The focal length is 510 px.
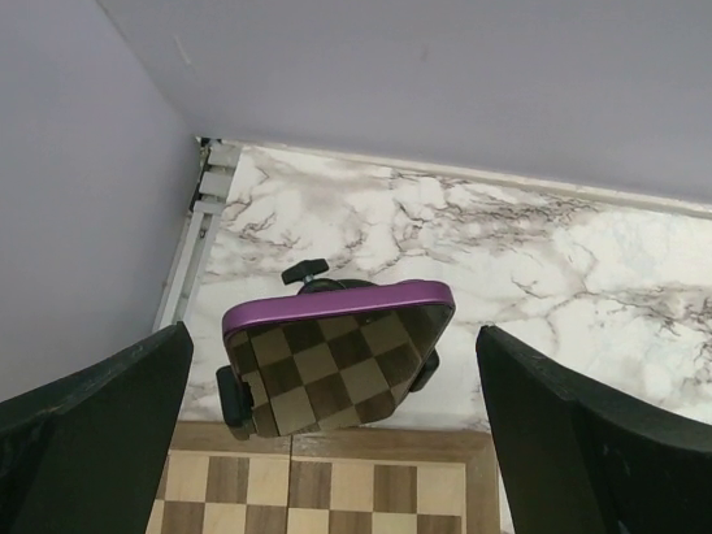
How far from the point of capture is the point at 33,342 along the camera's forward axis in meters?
0.31

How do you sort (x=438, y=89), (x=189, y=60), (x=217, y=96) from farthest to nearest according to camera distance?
(x=217, y=96)
(x=189, y=60)
(x=438, y=89)

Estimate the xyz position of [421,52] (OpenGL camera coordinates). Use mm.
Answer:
(41, 136, -323)

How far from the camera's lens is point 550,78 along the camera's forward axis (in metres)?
0.32

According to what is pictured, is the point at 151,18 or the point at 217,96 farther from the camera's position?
the point at 217,96

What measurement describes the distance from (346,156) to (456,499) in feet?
0.96

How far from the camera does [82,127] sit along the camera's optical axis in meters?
0.33

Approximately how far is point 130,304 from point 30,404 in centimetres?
34.7

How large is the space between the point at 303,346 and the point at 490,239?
294 millimetres

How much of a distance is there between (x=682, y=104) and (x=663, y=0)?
0.09m

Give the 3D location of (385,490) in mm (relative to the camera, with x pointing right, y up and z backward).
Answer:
(20, -154, -347)

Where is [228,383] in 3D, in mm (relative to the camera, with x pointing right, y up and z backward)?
(-50, -46, -198)

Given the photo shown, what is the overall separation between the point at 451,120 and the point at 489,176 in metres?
0.07

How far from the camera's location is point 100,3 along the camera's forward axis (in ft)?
1.10

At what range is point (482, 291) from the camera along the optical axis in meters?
0.41

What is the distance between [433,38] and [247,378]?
23.7cm

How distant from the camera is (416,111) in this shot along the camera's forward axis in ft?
1.26

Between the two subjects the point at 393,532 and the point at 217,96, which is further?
the point at 217,96

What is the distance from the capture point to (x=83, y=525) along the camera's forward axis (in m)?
0.09

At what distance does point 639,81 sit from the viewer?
307mm

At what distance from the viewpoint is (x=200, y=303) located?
42.3 centimetres

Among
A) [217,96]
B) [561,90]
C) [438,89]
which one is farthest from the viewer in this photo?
[217,96]

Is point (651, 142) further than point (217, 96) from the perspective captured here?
No
